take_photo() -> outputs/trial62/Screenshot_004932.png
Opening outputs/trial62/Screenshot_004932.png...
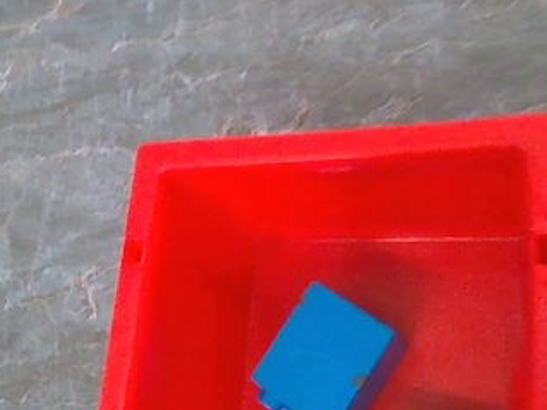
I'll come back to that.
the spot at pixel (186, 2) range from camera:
12.6 inches
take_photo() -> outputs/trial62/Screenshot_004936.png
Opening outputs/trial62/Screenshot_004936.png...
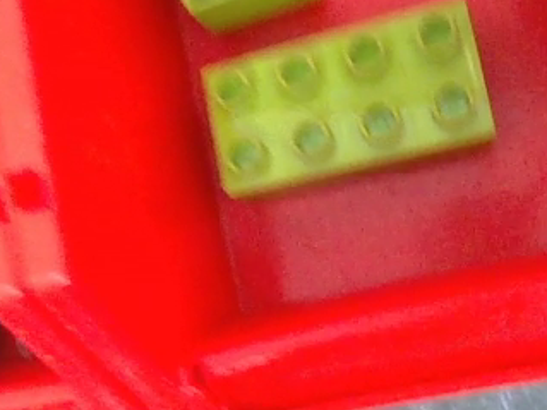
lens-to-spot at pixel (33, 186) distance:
4.4 inches
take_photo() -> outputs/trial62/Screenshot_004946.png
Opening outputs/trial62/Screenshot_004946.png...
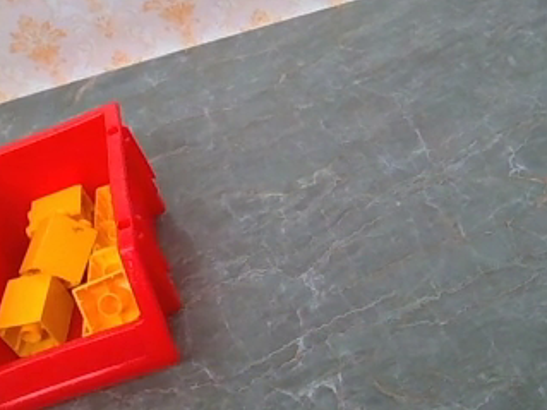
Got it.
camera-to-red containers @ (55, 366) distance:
13.7 inches
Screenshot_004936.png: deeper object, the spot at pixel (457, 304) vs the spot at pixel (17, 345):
the spot at pixel (17, 345)
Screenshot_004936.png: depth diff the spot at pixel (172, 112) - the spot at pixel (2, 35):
2.0 inches
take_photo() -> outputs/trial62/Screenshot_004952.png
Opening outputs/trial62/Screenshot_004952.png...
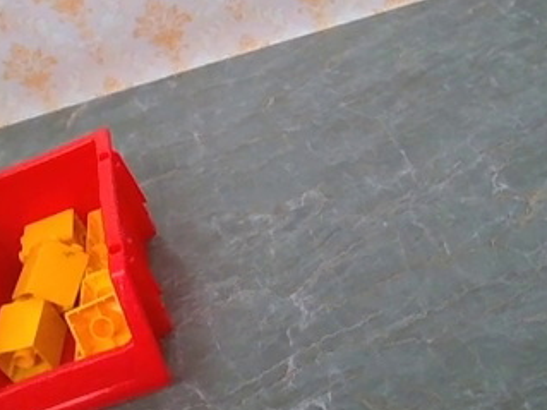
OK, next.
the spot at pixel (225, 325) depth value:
15.9 inches
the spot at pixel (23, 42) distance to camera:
25.0 inches
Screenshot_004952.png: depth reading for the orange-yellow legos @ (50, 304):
16.4 inches
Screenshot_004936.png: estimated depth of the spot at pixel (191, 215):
6.4 inches
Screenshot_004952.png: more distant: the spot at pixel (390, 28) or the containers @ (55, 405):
the spot at pixel (390, 28)
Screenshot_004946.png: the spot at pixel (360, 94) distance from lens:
19.7 inches
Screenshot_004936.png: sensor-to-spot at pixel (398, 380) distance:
5.3 inches
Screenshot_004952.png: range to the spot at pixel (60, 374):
13.8 inches
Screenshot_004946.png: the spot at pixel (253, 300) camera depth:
15.6 inches
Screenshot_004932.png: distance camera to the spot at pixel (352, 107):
10.7 inches
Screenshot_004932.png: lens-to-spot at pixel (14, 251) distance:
12.2 inches
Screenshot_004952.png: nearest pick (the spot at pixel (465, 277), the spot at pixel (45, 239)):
the spot at pixel (465, 277)
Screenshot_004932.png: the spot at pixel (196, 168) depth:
7.7 inches
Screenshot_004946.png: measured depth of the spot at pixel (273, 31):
23.6 inches
